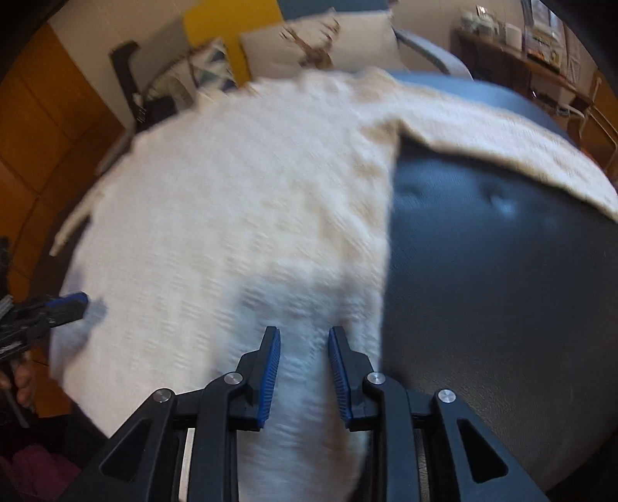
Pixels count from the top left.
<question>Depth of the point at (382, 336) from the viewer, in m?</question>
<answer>Estimated at 0.130 m.</answer>
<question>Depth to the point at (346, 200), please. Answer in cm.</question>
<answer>Depth: 17.9 cm.</answer>
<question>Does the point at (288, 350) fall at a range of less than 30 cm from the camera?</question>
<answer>yes</answer>
